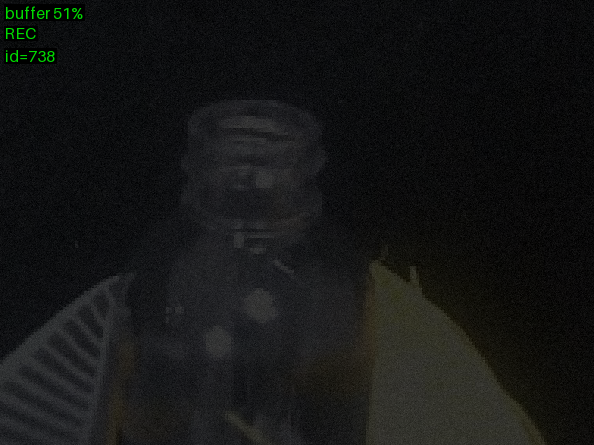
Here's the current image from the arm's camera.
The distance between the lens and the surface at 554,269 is 17.9 cm.
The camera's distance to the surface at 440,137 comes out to 16.9 cm.
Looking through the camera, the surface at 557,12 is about 17.2 cm away.
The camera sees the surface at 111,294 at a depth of 11.7 cm.
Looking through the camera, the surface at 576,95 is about 17.5 cm away.
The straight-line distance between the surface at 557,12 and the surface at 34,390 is 14.9 cm.
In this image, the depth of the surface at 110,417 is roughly 9.6 cm.
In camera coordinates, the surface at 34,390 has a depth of 9.3 cm.
